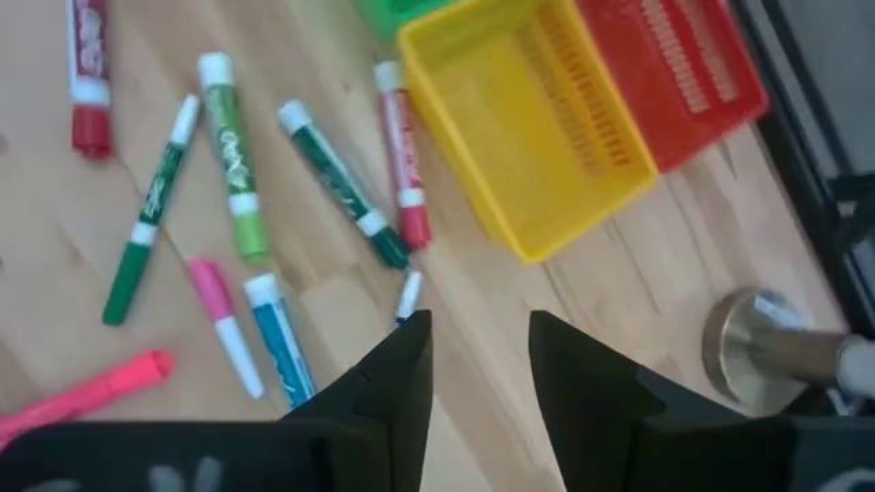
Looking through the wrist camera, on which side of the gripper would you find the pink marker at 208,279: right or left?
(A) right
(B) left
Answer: (B) left
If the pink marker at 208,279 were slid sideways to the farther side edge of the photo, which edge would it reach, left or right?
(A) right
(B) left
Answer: (A) right
